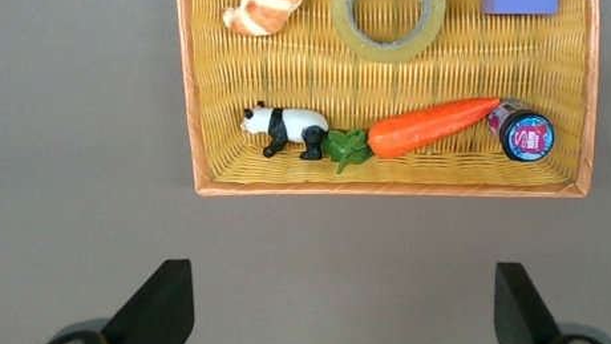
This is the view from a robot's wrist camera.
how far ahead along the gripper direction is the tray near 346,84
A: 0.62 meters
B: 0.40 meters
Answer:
B
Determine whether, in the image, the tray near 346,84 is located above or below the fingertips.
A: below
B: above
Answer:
B
